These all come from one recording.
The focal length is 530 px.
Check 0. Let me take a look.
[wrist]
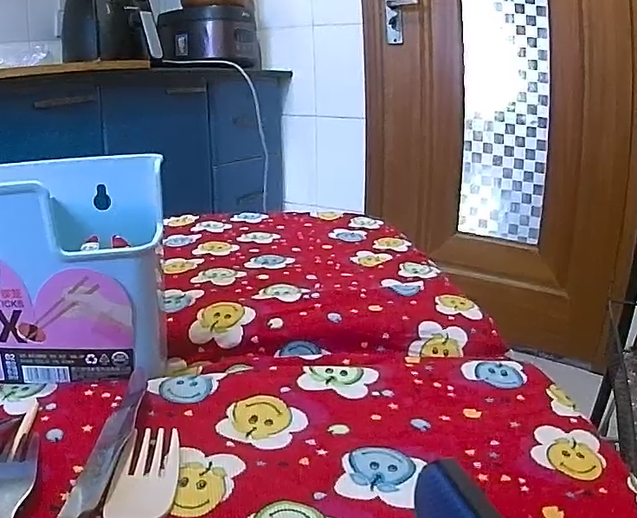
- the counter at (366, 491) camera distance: 18.2 cm
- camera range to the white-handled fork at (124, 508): 16.0 cm
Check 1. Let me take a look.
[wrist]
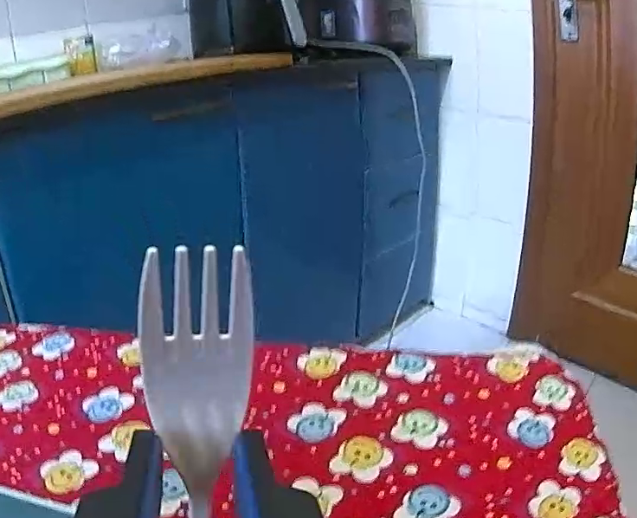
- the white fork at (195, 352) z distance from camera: 12.5 cm
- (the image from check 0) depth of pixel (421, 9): 140.6 cm
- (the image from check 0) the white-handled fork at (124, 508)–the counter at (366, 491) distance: 8.8 cm
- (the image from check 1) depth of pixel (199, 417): 11.9 cm
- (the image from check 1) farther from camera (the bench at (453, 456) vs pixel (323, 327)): Pixel (323, 327)
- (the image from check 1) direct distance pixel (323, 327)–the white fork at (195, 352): 119.9 cm
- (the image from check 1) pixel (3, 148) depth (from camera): 62.4 cm
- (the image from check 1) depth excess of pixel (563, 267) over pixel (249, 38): 22.9 cm
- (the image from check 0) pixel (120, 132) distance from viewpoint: 108.7 cm
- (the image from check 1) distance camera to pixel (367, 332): 148.3 cm
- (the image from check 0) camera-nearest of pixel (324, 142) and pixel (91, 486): Pixel (91, 486)
